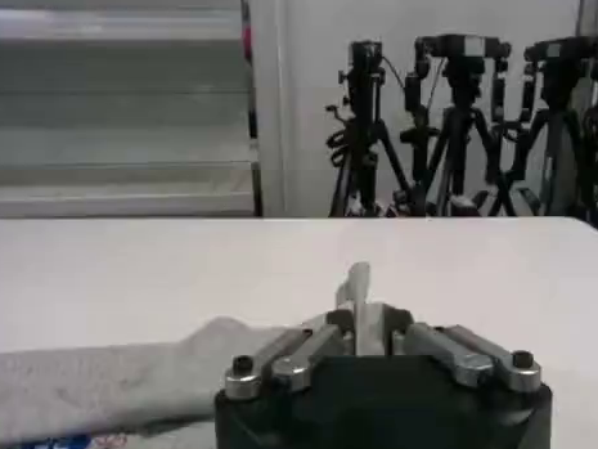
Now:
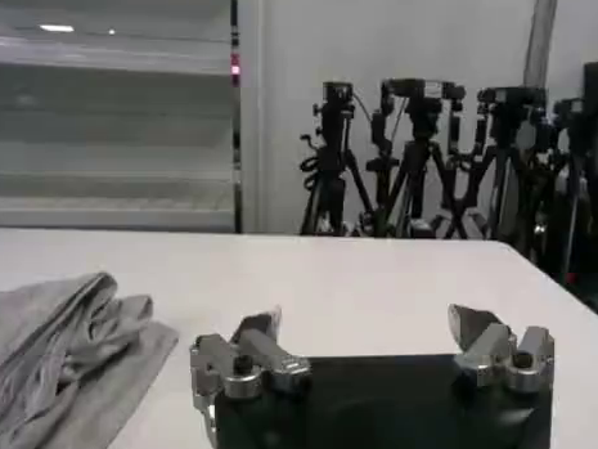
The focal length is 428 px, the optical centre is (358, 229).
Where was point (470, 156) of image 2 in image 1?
[516, 123]
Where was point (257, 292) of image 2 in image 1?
[264, 292]
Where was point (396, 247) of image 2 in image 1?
[441, 228]
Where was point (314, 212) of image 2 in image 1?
[343, 192]
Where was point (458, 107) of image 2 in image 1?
[503, 67]
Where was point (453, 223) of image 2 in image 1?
[498, 199]
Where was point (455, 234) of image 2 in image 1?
[502, 212]
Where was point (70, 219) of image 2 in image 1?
[79, 207]
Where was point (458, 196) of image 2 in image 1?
[504, 168]
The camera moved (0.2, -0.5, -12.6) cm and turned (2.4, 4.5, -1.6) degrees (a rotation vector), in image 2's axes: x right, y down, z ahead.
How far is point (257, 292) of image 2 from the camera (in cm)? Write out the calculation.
Same point in image 1: (264, 292)
Lens distortion: small
With the camera's turn undone = (264, 292) rotated by (-2.4, -4.5, 1.6) degrees = (225, 309)
Disparity in x = 225 - 257 = -32 px
Pixels from centre = 225 - 358 = -133 px
Depth = (focal length * move right - pixels from centre * move ahead) / disparity = (428 * 0.2 - (-133) * (-12.6)) / (-32) = (85.6 - 1675.8) / (-32) = -1590.2 / (-32) = 49.7 cm
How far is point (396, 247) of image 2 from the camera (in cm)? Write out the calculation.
Same point in image 1: (441, 228)
Lens distortion: small
With the camera's turn undone = (441, 228) rotated by (-2.4, -4.5, 1.6) degrees = (406, 248)
Disparity in x = 406 - 396 = 10 px
Pixels from centre = 406 - 358 = 48 px
Depth = (focal length * move right - pixels from centre * move ahead) / disparity = (428 * 0.2 - 48 * (-12.6)) / 10 = (85.6 - (-604.8)) / 10 = 690.4 / 10 = 69.0 cm
